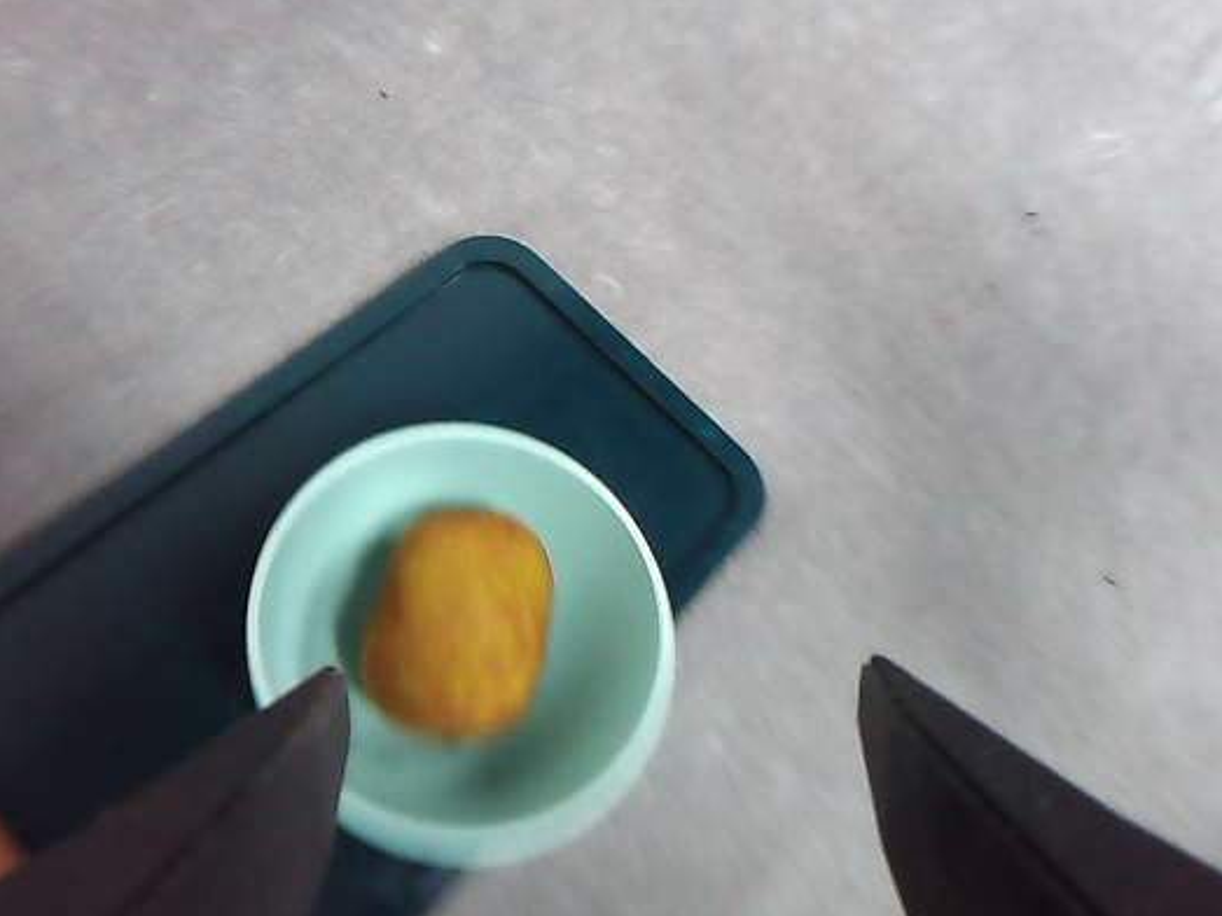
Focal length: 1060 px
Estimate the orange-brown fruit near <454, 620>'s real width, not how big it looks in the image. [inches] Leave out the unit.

2.0

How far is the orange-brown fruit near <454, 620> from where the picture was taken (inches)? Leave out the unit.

12.1

